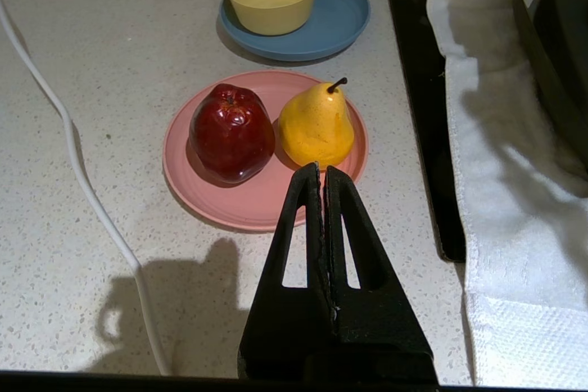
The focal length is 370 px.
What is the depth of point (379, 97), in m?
0.443
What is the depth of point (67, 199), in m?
0.362
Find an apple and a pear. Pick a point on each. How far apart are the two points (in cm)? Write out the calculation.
Apple: at (231, 138), depth ≈ 30.3 cm
Pear: at (314, 121), depth ≈ 31.6 cm
Difference across the image ≈ 7.1 cm
Depth difference = 31.6 − 30.3 = 1.3 cm
Straight-line distance = √(difference across the image² + depth difference²) = √(7.1² + 1.3²) = 7.2 cm
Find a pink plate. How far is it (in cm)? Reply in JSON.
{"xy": [242, 207], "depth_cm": 35.0}
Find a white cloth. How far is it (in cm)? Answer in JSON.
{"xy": [551, 225], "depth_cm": 33.0}
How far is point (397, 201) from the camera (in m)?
0.361
